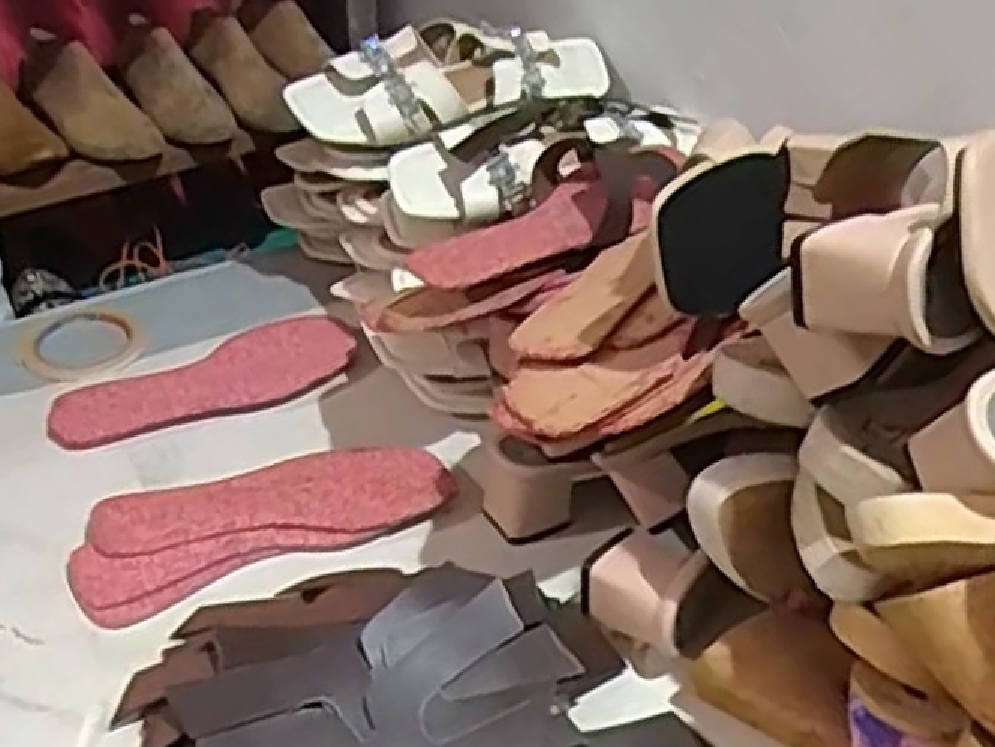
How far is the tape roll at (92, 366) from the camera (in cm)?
94.1
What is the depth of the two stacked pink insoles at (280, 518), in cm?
76.9
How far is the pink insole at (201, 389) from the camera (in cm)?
88.4
